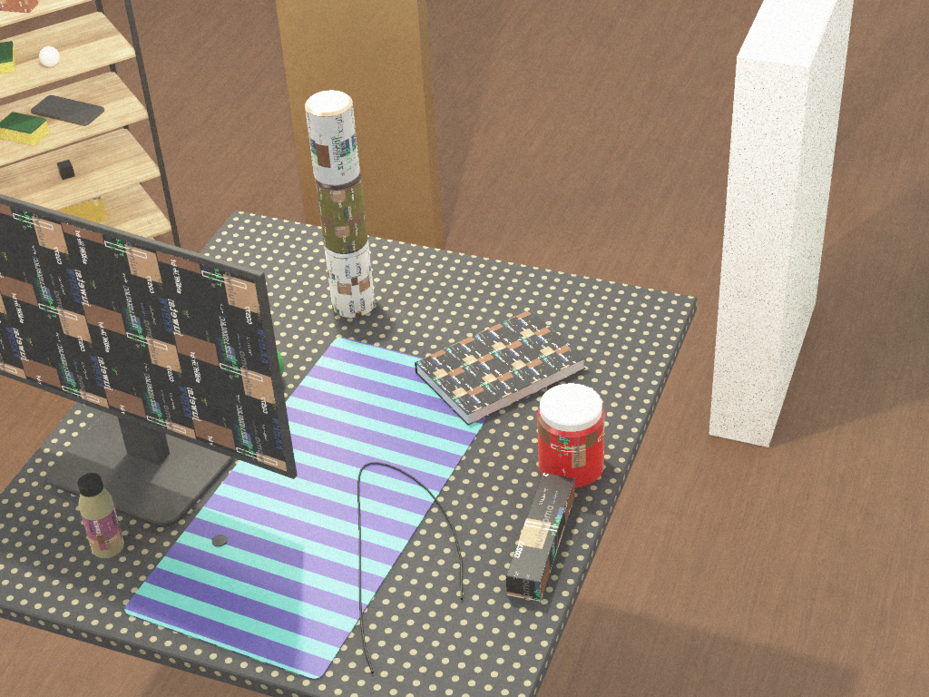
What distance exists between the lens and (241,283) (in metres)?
1.799

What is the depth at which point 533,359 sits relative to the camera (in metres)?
2.246

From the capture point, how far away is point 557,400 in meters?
2.036

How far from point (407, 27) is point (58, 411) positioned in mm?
1146

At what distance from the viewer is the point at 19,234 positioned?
1.949 meters

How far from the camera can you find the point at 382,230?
3804mm

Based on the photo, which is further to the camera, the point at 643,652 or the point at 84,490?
the point at 643,652

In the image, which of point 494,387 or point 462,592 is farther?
point 494,387

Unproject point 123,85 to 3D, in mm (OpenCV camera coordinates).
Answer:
(-787, -607, 3601)

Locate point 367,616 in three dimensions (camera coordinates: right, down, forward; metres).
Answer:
(-0.119, 0.331, 1.925)

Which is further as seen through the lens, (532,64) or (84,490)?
(532,64)

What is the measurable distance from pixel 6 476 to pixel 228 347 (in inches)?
63.10

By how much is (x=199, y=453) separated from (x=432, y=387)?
1.129ft

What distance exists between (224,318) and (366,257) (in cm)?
49.6

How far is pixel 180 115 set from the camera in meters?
4.393

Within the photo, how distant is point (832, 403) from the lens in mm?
3358

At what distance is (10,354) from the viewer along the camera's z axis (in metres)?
2.127
